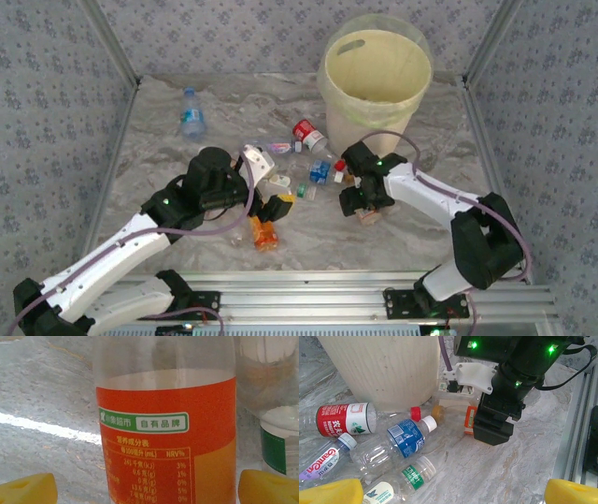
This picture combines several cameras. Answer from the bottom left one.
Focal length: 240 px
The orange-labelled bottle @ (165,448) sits 2.6 centimeters from the gripper's fingertips.
